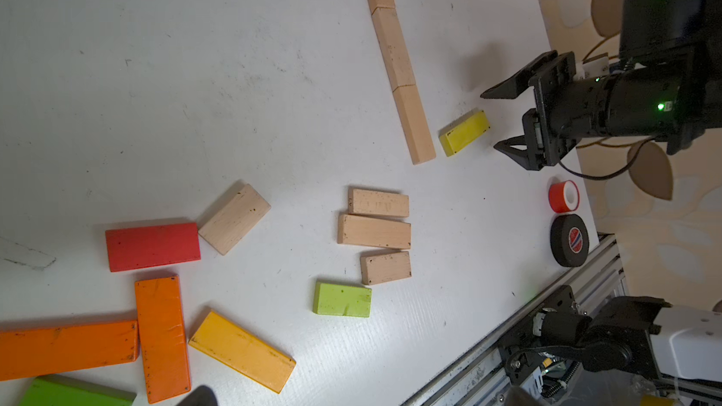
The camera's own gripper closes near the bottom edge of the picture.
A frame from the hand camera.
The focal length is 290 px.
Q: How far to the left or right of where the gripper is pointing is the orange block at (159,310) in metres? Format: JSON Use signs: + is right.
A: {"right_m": -0.157}
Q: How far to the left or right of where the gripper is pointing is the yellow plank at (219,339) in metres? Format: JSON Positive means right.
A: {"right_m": -0.118}
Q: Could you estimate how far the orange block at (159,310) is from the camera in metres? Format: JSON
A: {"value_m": 0.224}
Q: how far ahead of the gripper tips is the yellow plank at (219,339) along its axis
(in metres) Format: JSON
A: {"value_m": 0.118}
